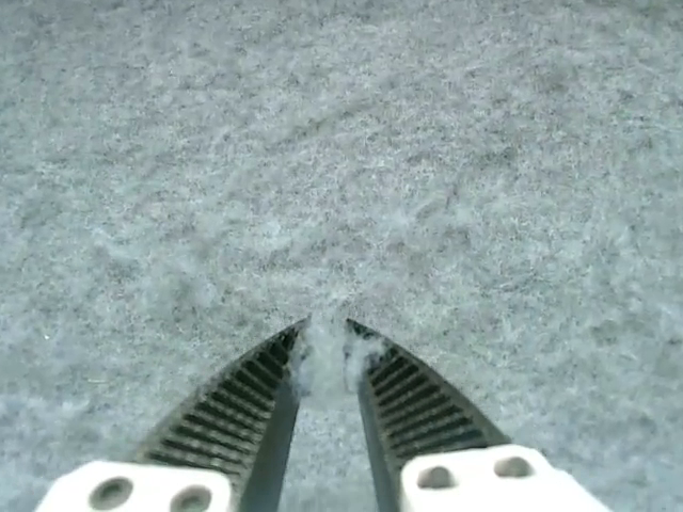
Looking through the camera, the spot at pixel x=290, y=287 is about 18.0 cm away.
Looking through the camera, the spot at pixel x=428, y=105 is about 21.1 cm away.
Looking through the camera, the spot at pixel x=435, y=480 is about 8.0 cm away.
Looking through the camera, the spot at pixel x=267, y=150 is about 20.5 cm away.
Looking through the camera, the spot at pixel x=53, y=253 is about 19.1 cm away.
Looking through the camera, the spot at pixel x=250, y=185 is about 19.9 cm away.
